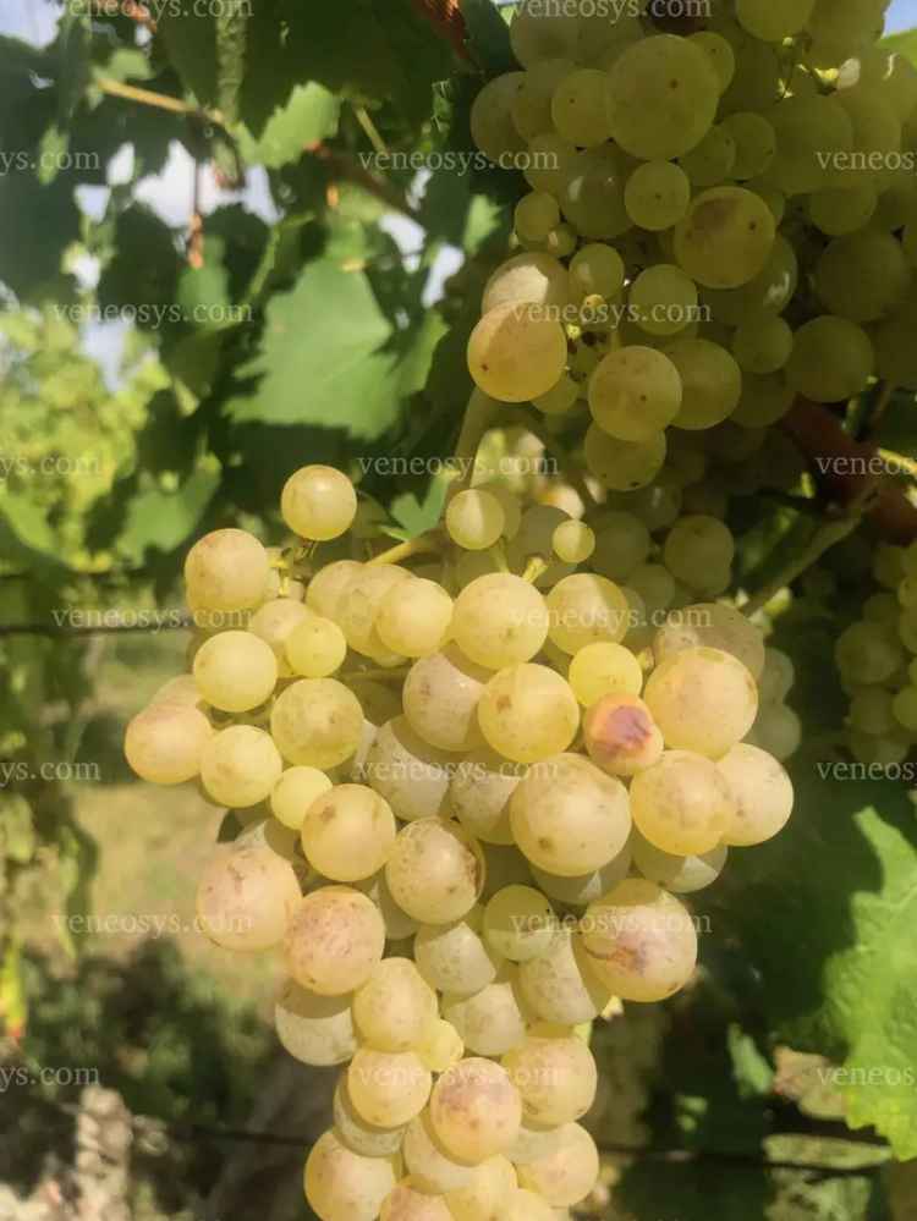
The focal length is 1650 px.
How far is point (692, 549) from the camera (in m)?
0.282
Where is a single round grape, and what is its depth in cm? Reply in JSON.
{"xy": [662, 97], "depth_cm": 22.8}
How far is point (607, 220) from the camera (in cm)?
24.4
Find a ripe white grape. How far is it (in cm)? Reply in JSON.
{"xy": [570, 817], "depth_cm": 22.3}
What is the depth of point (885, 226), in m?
0.262
